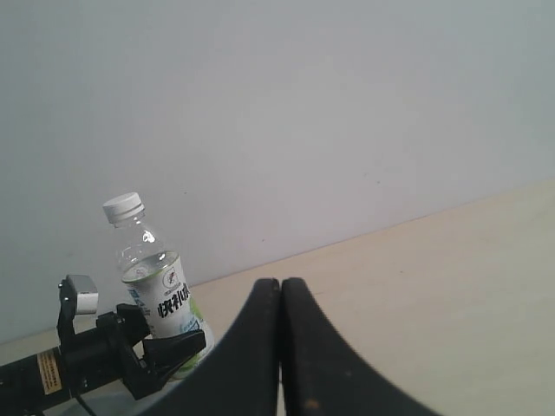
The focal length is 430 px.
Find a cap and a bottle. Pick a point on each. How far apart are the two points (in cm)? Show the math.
Cap: pixel (122, 209), depth: about 44.7 cm
Bottle: pixel (164, 298), depth: about 46.7 cm
Difference across the image: about 10.5 cm
Depth difference = 46.7 - 44.7 = 2.0 cm
Straight-line distance = sqrt(difference across the image^2 + depth difference^2) = sqrt(10.5^2 + 2.0^2) = 10.7 cm
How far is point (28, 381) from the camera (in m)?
0.369
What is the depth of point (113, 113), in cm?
63.1
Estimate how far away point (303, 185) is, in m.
0.675
